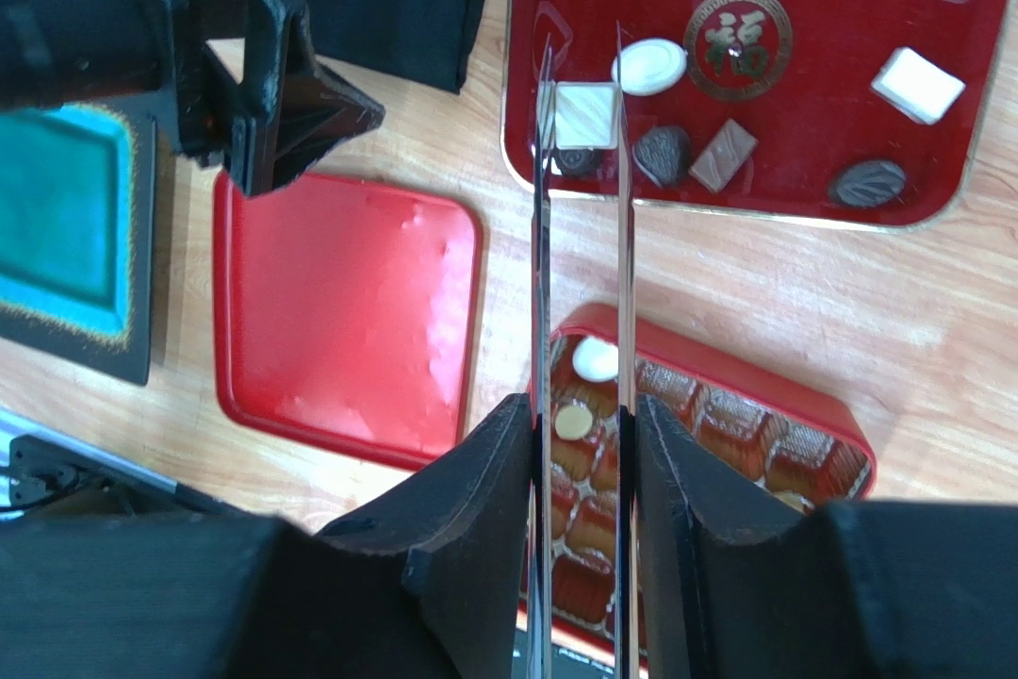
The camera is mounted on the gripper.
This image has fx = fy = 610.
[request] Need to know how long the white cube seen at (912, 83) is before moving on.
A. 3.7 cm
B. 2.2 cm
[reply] A
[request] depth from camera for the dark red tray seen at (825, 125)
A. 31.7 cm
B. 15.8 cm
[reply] A
